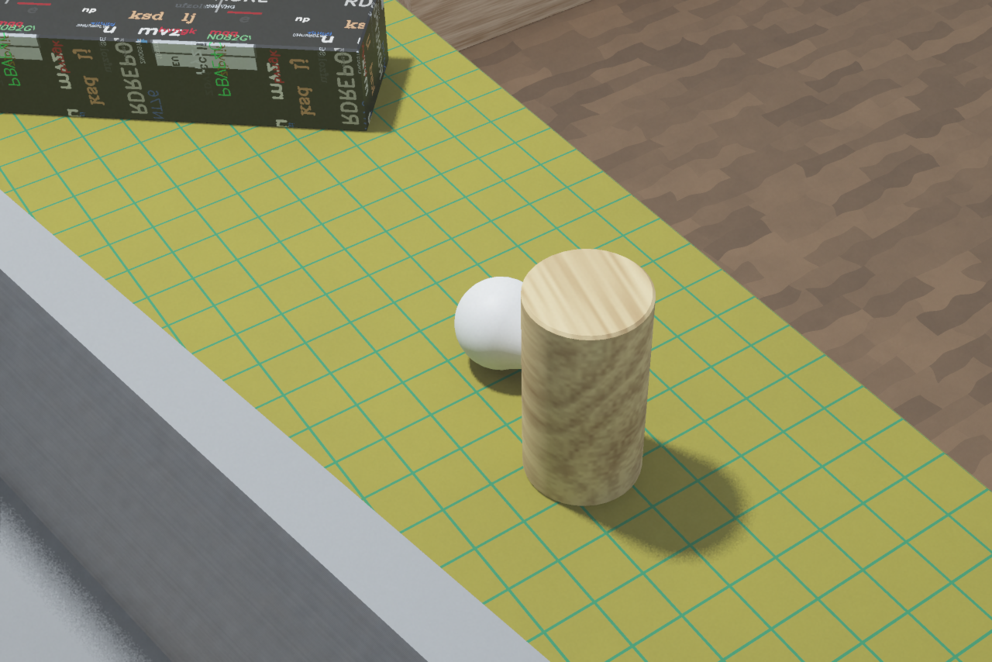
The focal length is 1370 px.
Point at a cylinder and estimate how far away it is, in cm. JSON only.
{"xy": [585, 374], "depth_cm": 33.9}
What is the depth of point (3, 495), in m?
0.379
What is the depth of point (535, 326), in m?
0.337
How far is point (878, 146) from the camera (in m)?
1.868
